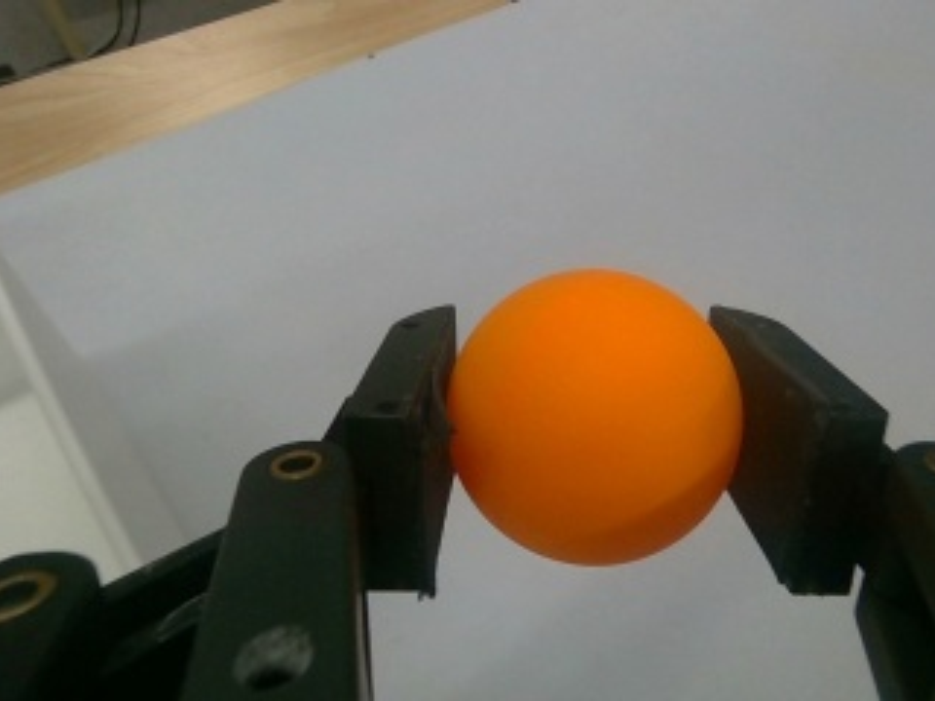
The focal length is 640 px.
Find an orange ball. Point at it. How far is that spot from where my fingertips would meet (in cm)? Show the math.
Where the fingertips would meet: pixel (574, 362), depth ≈ 11.2 cm
Orange ball: pixel (591, 387), depth ≈ 8.2 cm
Forward = object depth - fingertip depth = 8.2 - 11.2 = -3.0 cm
Right of the fingertips ≈ 0.0 cm
Down from the fingertips ≈ 0.3 cm
Distance = √(forward² + right² + down²) = √((-3.0)² + 0.0² + 0.3²) = 3.0 cm
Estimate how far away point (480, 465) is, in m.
0.087
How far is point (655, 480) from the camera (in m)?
0.081
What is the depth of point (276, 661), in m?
0.048
